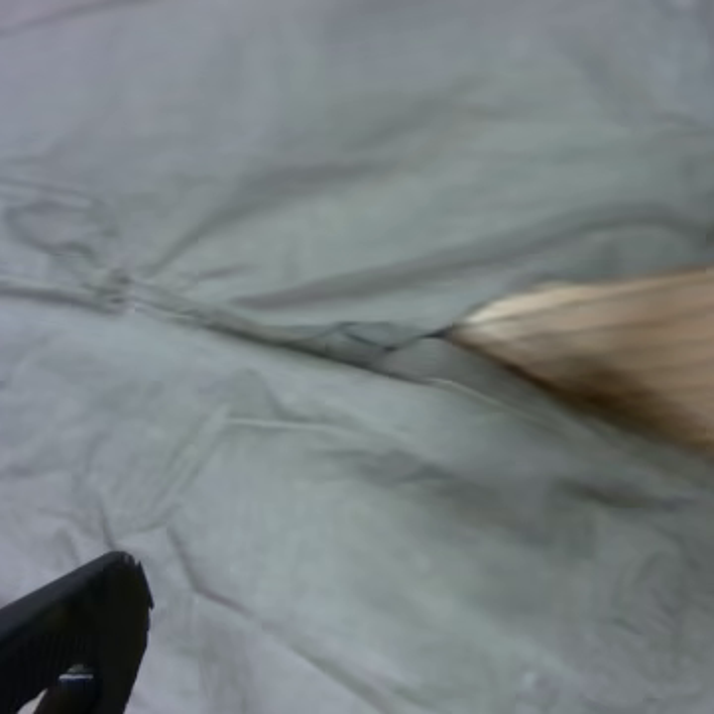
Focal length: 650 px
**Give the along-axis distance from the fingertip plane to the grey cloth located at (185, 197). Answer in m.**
I'd say 0.214 m.

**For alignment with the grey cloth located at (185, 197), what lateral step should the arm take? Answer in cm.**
About 11.7 cm left.

